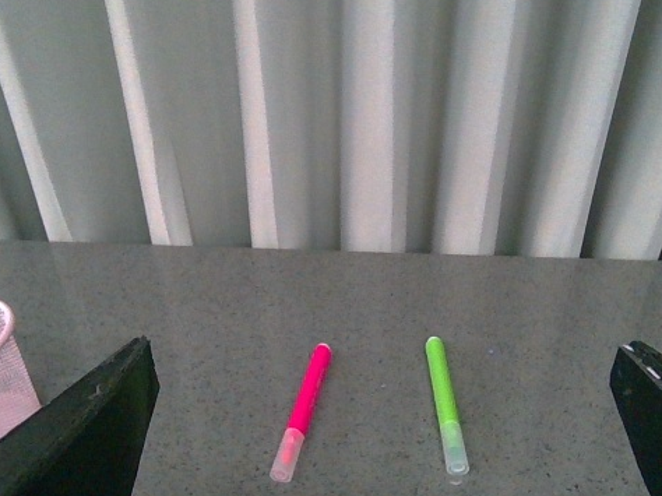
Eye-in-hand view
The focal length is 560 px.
Depth of the pink pen at (303, 411) from the viewer? Answer in a sentence.
Relative to the camera, the pink pen at (303, 411) sits at a depth of 43.0 centimetres.
How far is the surface at (158, 273) from where the picture was taken? Answer in a sentence.
In camera coordinates, the surface at (158, 273) has a depth of 62.2 centimetres.
In terms of distance to the camera, which is greater: the surface at (218, 376) or the surface at (483, 450)? Answer in a sentence.
In terms of distance to the camera, between the surface at (218, 376) and the surface at (483, 450) the larger belongs to the surface at (218, 376).
i need the depth for the green marker at (446, 405)
Answer in a sentence.
The green marker at (446, 405) has a depth from the camera of 43.4 centimetres.
What is the distance between the surface at (158, 273) and the green marker at (446, 405), measured point to point? Answer in a sentence.
The real-world distance between the surface at (158, 273) and the green marker at (446, 405) is approximately 35.2 centimetres.
